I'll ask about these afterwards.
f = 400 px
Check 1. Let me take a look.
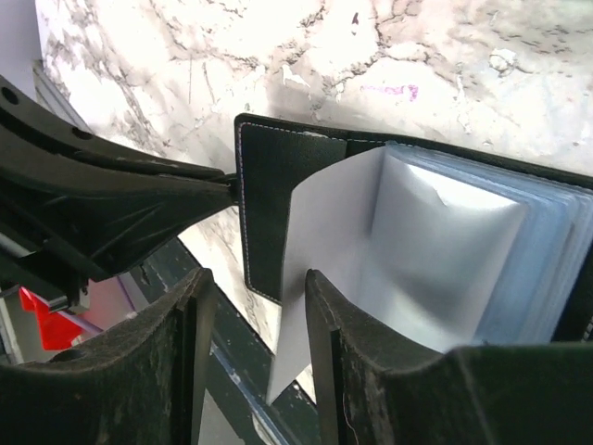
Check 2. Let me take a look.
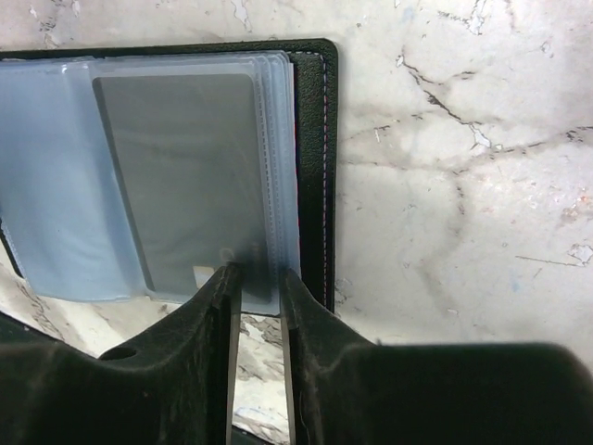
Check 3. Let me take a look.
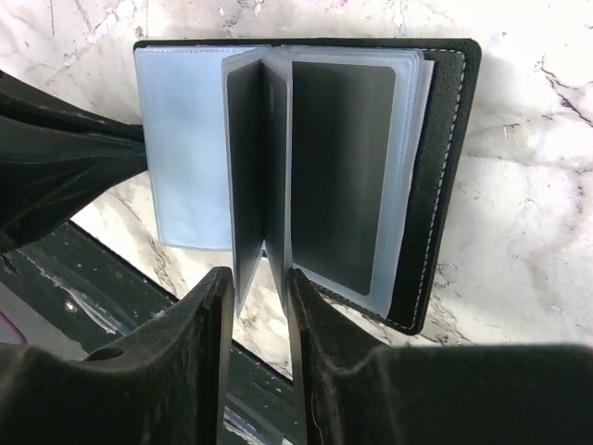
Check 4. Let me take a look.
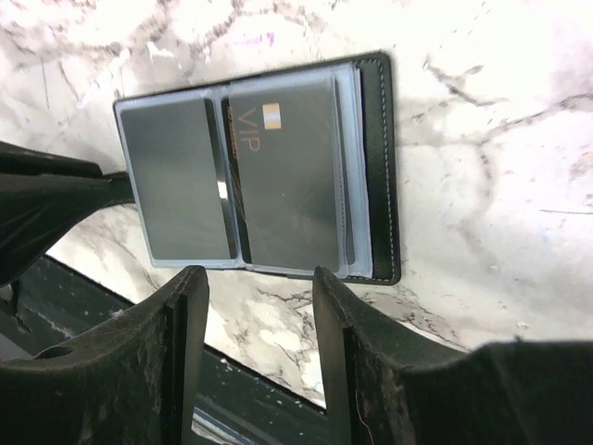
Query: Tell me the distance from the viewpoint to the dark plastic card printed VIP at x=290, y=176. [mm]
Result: 190 mm
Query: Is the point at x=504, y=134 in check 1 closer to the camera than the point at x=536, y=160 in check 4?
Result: yep
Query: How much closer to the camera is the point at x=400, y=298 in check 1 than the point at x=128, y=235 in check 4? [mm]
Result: 103 mm
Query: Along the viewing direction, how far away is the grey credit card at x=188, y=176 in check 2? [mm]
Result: 135 mm
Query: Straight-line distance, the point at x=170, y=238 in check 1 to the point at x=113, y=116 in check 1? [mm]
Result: 233 mm
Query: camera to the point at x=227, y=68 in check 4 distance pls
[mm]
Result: 197 mm
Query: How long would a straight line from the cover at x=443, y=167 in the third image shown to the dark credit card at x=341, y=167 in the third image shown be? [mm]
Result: 37 mm
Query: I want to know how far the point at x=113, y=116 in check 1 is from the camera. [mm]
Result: 389 mm
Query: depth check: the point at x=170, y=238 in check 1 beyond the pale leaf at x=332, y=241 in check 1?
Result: yep
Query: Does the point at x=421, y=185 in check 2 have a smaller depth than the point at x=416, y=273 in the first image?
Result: yep
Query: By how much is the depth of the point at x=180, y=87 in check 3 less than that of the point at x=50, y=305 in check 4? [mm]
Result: 161 mm
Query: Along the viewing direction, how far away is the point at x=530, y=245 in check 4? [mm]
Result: 168 mm
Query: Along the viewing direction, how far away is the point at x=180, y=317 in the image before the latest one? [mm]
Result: 94 mm
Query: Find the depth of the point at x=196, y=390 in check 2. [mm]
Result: 71 mm
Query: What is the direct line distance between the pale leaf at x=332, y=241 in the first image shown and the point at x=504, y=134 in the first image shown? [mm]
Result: 68 mm
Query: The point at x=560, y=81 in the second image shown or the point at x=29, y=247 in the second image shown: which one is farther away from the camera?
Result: the point at x=29, y=247 in the second image shown
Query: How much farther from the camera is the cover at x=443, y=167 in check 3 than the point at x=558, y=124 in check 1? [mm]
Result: 21 mm
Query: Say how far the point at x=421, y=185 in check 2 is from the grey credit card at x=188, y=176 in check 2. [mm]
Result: 76 mm
